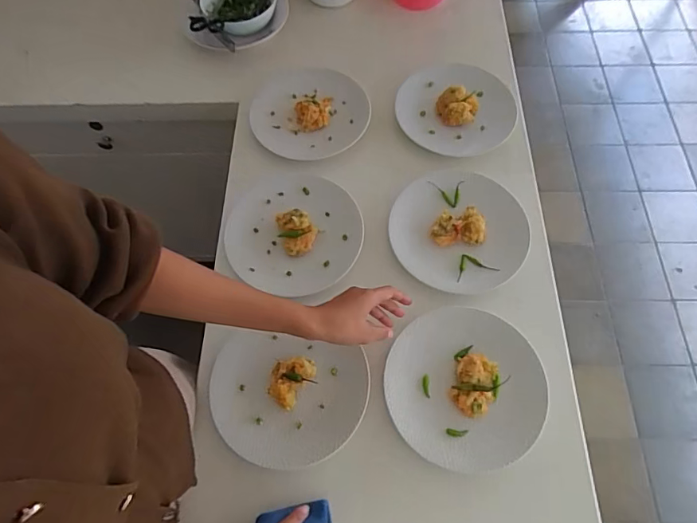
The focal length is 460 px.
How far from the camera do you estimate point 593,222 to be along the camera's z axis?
1630mm

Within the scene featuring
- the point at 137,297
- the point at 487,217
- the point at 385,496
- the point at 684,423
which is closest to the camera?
the point at 137,297

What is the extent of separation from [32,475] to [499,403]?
503 mm

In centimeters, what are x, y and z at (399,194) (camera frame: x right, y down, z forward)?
(8.0, -10.6, 71.5)

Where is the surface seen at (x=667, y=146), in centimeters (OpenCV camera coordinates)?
(127.7, -46.1, 180.7)

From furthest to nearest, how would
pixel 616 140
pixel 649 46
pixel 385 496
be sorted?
pixel 649 46 → pixel 616 140 → pixel 385 496

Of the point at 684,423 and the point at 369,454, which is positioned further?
the point at 684,423

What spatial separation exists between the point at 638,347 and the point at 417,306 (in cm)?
113.6

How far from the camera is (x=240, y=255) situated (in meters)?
0.687

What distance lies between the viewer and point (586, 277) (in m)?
1.520

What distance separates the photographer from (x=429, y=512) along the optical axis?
53.7cm

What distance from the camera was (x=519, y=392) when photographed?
58.3cm

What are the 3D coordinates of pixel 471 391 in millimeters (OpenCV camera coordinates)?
(155, 164, 573)

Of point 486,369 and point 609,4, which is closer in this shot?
point 486,369

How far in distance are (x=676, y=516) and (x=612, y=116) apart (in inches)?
57.82

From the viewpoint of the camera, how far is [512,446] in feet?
1.812

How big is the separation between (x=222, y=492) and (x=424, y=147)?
0.585 metres

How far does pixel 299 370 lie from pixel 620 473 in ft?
3.868

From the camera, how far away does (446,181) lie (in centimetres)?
72.8

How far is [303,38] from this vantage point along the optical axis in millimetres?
883

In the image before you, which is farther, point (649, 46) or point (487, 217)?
point (649, 46)

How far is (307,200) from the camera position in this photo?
0.724 metres

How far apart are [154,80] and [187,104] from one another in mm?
83
